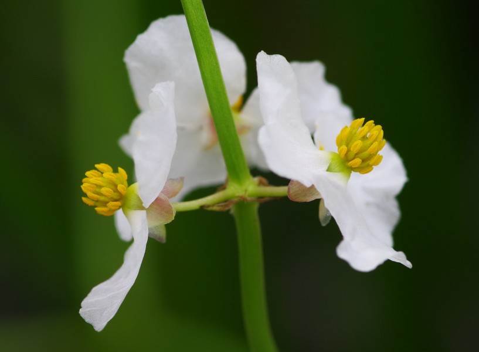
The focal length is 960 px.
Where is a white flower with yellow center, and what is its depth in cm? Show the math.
Pixel: (134, 200)
Opposite edges: (97, 330), (167, 82)
Size in pixels = √((167 − 97)² + (330 − 82)²) = 258 px
True size ≈ 2.5 cm
Depth = focal length × true size / size in pixels = 960 × 2.5 / 258 = 9.3 cm
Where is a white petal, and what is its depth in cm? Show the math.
Pixel: (285, 123)
Opposite edges: (263, 51), (305, 185)
Size in pixels = √((305 − 263)² + (185 − 51)²) = 140 px
True size ≈ 1.4 cm
Depth = focal length × true size / size in pixels = 960 × 1.4 / 140 = 9.6 cm
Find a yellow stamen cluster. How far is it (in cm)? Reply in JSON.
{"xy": [361, 145], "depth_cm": 10.0}
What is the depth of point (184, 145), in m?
0.12
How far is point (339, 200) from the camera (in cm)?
9.0
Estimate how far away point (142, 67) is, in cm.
11.2
